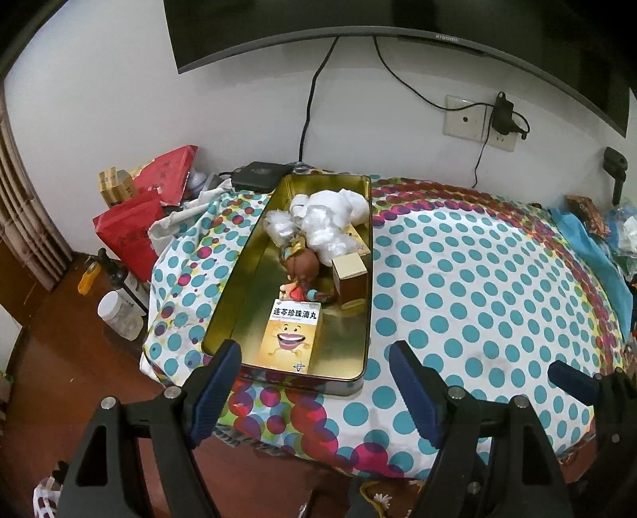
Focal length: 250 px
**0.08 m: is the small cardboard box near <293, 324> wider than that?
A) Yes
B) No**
B) No

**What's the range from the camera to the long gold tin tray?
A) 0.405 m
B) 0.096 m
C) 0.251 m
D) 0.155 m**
C) 0.251 m

